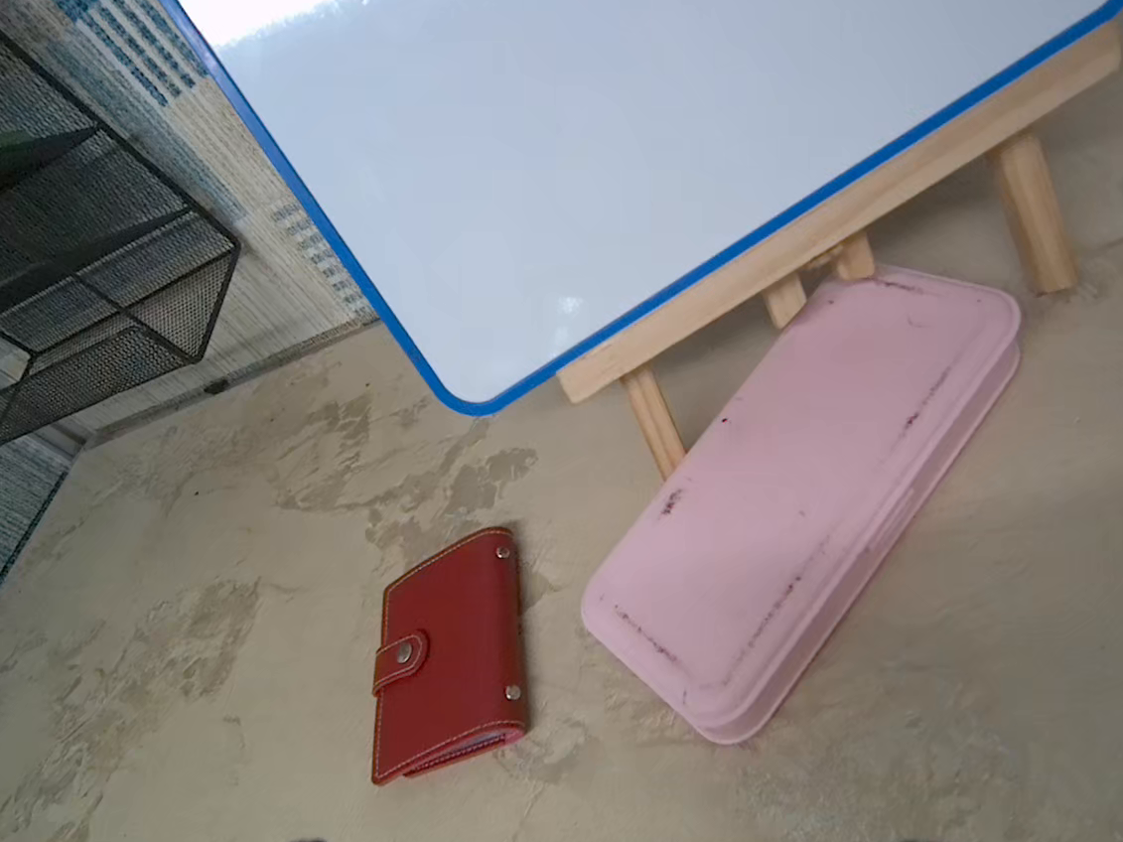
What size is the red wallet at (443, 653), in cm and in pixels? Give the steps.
Actual size ≈ 10.4 cm
Edges: (437, 553), (451, 762)
Apparent size = sqrt((451 - 437)^2 + (762 - 553)^2) = 209 px
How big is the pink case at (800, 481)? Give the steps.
Actual size ≈ 19.8 cm
Edges: (652, 687), (946, 280)
Apparent size = sqrt((946 - 652)^2 + (687 - 280)^2) = 502 px
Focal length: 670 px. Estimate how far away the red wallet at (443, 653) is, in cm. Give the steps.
Depth = focal length * actual size / apparent size = 670 * 10.4 / 209 = 33.3 cm
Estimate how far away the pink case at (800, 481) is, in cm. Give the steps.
Depth = focal length * actual size / apparent size = 670 * 19.8 / 502 = 26.4 cm
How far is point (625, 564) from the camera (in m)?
0.28
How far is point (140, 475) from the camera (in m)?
0.65
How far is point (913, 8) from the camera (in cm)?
23.3
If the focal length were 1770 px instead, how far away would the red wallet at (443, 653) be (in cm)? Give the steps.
Depth = focal length * actual size / apparent size = 1770 * 10.4 / 209 = 88.1 cm
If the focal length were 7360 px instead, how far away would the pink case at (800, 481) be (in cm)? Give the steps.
Depth = focal length * actual size / apparent size = 7360 * 19.8 / 502 = 290.3 cm
